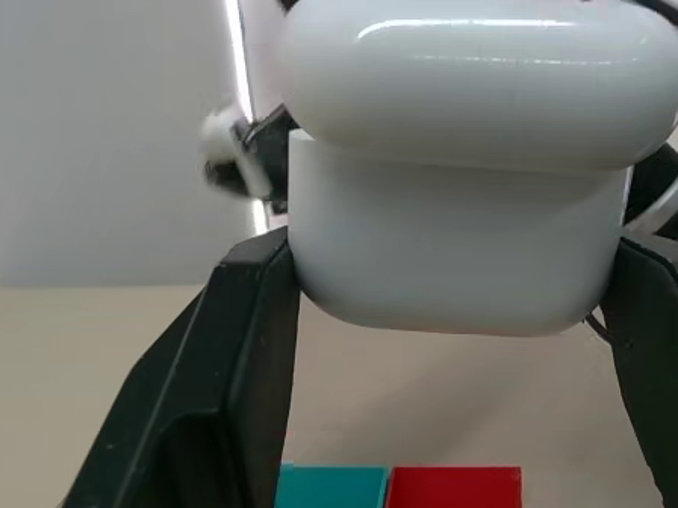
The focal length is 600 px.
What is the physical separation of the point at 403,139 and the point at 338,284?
0.090 ft

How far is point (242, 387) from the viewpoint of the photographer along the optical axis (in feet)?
0.215

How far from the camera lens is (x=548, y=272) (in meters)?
0.085

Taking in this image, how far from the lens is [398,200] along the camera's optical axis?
0.276 ft

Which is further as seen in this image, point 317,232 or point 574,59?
point 317,232

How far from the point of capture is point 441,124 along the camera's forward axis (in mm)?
70

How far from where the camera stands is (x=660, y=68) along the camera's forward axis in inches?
2.55

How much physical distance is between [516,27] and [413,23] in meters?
0.012

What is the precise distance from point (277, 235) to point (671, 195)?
27.2 centimetres

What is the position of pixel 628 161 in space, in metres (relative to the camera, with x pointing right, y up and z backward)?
(0.037, 0.012, -0.072)

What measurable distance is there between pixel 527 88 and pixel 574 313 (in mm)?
38

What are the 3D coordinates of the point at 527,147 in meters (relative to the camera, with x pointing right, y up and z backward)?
(0.023, 0.013, -0.070)

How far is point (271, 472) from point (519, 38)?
6.1 centimetres

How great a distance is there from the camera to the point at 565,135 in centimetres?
6.8

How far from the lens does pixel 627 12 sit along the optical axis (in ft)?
0.219

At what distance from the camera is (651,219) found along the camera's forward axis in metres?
0.303

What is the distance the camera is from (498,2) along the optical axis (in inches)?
2.75

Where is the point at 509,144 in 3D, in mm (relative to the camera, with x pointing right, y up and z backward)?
(21, 13, -71)
